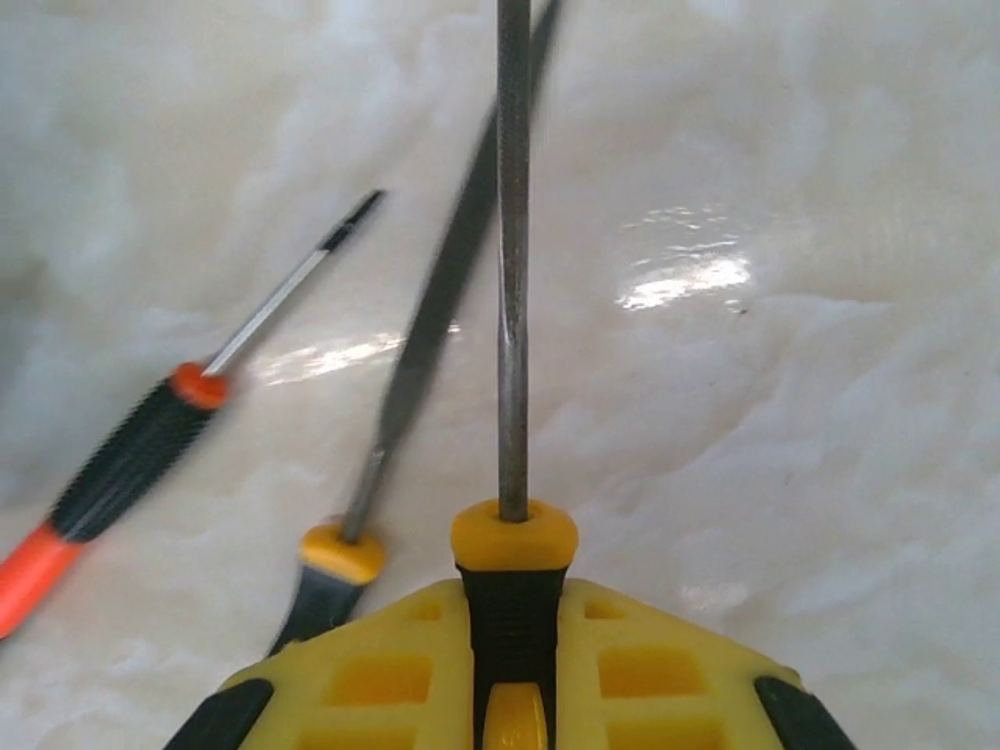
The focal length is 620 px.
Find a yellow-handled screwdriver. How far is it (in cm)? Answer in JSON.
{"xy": [519, 657], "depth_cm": 7.8}
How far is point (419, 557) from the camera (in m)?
0.132
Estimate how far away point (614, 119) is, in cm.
11.4
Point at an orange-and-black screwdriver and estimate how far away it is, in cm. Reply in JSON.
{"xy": [167, 421], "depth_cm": 12.0}
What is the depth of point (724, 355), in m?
0.121
